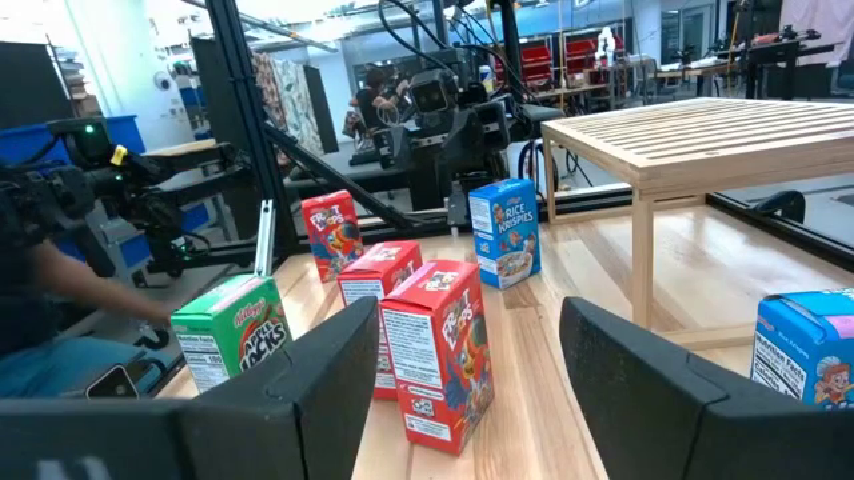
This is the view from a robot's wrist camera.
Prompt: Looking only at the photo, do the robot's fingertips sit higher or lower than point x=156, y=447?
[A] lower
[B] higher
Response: B

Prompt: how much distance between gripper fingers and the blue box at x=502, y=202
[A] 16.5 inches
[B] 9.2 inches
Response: A

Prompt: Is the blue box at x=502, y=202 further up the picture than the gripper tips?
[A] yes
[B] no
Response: A

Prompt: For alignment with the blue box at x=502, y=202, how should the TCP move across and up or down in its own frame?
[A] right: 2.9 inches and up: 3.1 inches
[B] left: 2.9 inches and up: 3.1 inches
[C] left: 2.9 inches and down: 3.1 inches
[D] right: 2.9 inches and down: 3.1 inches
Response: D

